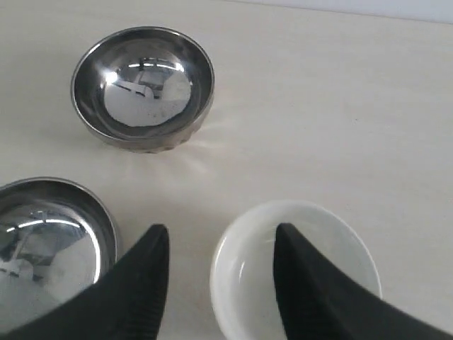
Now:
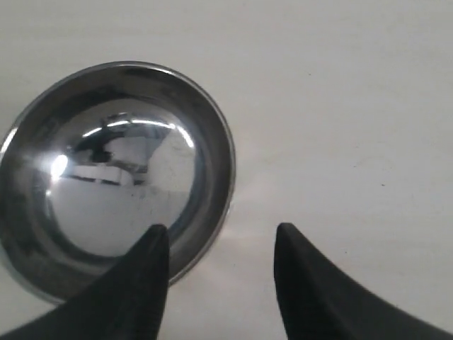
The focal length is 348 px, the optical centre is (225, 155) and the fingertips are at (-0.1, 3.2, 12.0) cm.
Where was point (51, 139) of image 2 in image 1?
[110, 62]
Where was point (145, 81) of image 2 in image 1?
[168, 41]
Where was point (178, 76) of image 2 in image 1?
[189, 40]
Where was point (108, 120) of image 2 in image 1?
[143, 61]
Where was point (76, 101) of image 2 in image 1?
[128, 44]
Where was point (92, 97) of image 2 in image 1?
[137, 44]
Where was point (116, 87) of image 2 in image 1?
[151, 42]
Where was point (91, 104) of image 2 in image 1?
[136, 48]
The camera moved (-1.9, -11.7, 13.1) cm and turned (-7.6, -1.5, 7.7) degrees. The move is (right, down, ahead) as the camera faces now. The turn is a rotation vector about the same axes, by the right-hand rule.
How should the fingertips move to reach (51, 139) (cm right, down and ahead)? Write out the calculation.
Same point in image 1: (110, 62)
Lens distortion: small
Corrected for the turn = (110, 62) rotated by (7.6, 1.5, -7.7) degrees = (100, 28)
Disparity in y = 28 - 139 = -111 px
Pixels from centre = 28 - 155 = -127 px
Depth = (focal length · move down - pixels from centre · move ahead) / disparity = (348 · (-11.7) - (-127) · 13.1) / (-111) = (-4071.6 - (-1663.7)) / (-111) = -2407.9 / (-111) = 21.7 cm
Right of the camera ≈ -10.7 cm
Down from the camera ≈ -1.0 cm
Offset = (right, down, depth) - fingertips = (-10.7, -1.0, 21.7) - (-0.1, 3.2, 12.0) = (-10.6, -4.2, 9.7) cm
Would the fingertips close on that exact spot? no
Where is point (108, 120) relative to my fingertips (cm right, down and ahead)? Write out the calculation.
Same point in image 1: (143, 61)
Lens distortion: small
Corrected for the turn = (143, 61) rotated by (7.6, 1.5, -7.7) degrees = (134, 22)
Disparity in y = 22 - 120 = -98 px
Pixels from centre = 22 - 155 = -133 px
Depth = (focal length · move down - pixels from centre · move ahead) / disparity = (348 · (-11.7) - (-133) · 13.1) / (-98) = (-4071.6 - (-1742.3)) / (-98) = -2329.3 / (-98) = 23.8 cm
Right of the camera = (x - centre x) · depth / focal length = (108 - 225) · 23.8 / 348 = -8.0 cm
Down from the camera = (y - centre y) · depth / focal length = (120 - 155) · 23.8 / 348 = -2.4 cm
Offset = (right, down, depth) - fingertips = (-8.0, -2.4, 23.8) - (-0.1, 3.2, 12.0) = (-7.9, -5.6, 11.8) cm
Would the fingertips close on that exact spot? no
